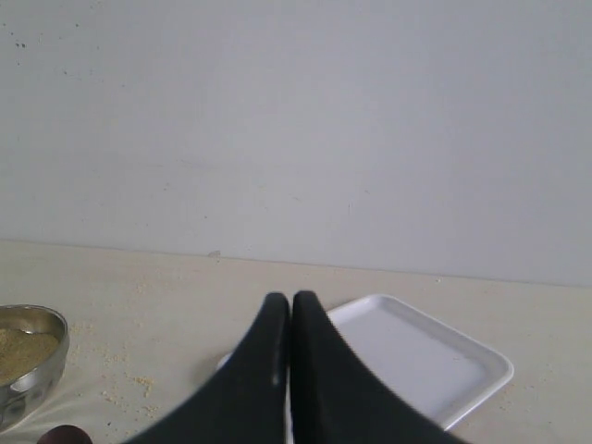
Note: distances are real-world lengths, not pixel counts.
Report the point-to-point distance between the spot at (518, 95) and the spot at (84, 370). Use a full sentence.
Measured point to point, the spot at (518, 95) and the spot at (84, 370) are 0.600m apart.
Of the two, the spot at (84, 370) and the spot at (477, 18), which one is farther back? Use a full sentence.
Looking at the spot at (84, 370) and the spot at (477, 18), the one further back is the spot at (477, 18).
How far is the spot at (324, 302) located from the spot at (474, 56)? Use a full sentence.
The 3D distance between the spot at (324, 302) and the spot at (474, 56) comes to 0.370m.
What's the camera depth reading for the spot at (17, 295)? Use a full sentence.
The z-distance from the camera to the spot at (17, 295) is 0.607m.
